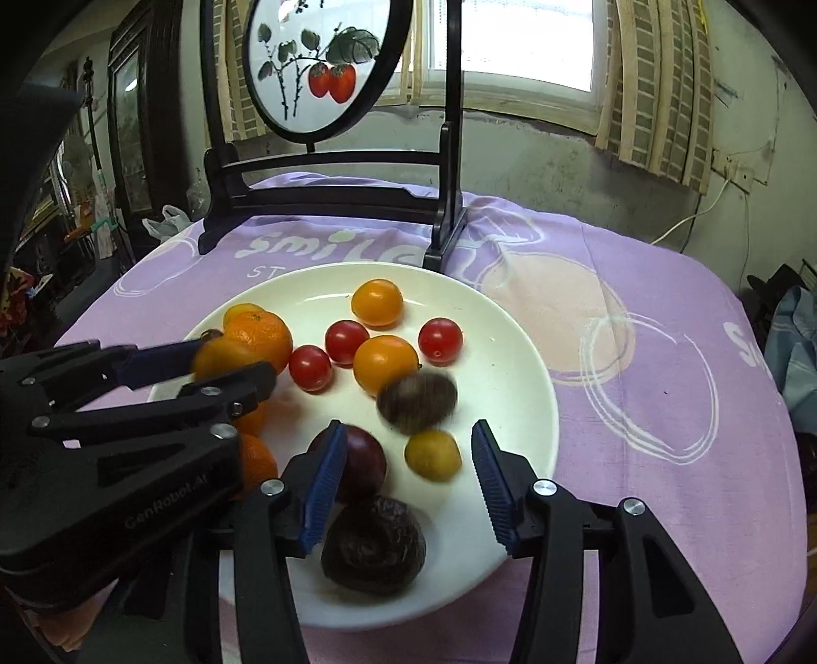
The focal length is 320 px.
From where the picture was taken, the red tomato at (344, 335) is about 198 millimetres away.
Measured across, the small yellow fruit at (432, 452) comes to 27 millimetres.
Of the two, the small yellow fruit at (432, 452) and the white plate, the farther is the white plate.
The distance of the red tomato at (344, 335) from the white plate at (500, 374) is about 103 millimetres.
